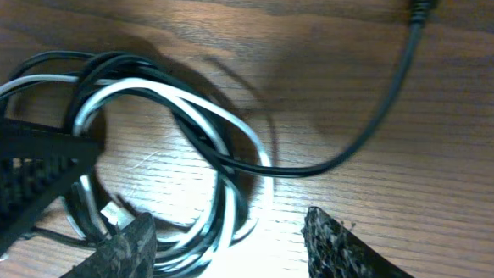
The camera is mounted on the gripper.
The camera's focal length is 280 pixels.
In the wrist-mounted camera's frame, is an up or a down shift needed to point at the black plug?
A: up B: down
A
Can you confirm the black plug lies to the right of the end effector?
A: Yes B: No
A
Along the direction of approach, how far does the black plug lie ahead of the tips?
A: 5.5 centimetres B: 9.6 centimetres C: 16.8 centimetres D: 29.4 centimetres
A
